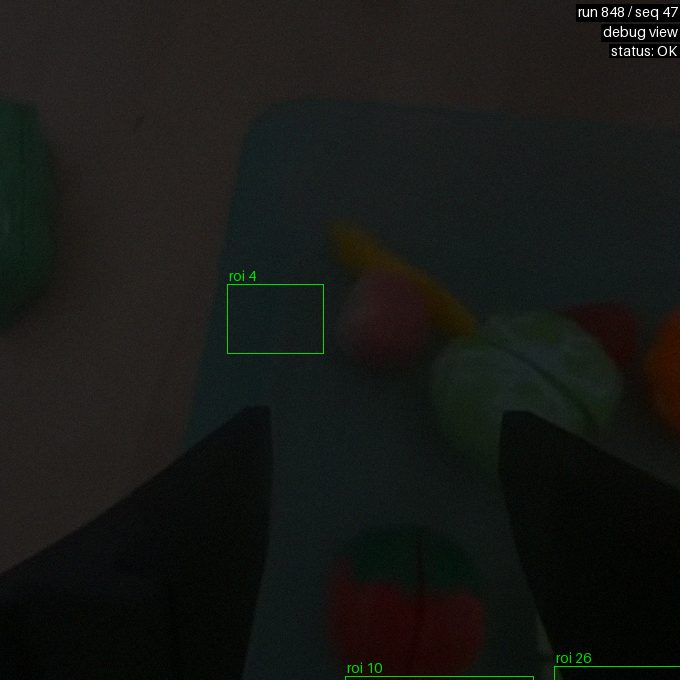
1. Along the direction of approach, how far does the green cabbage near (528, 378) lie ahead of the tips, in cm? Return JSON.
{"estimate_cm": 8}
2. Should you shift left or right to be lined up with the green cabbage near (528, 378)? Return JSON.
{"estimate": "right"}
